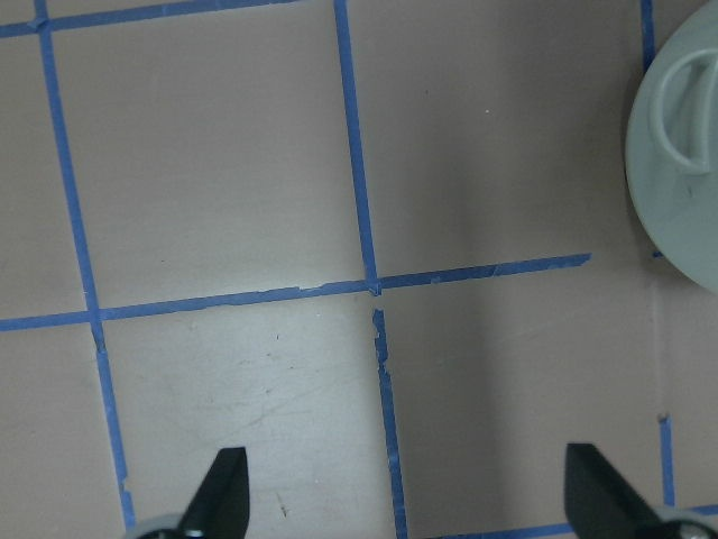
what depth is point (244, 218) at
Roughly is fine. 43 centimetres.
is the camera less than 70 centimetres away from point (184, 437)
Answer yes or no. Yes
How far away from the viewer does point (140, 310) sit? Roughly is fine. The depth is 44 centimetres.
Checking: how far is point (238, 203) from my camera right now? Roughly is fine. Depth: 43 centimetres.
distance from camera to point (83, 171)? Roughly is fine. Somewhere near 43 centimetres.
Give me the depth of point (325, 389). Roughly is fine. It's about 45 centimetres away.
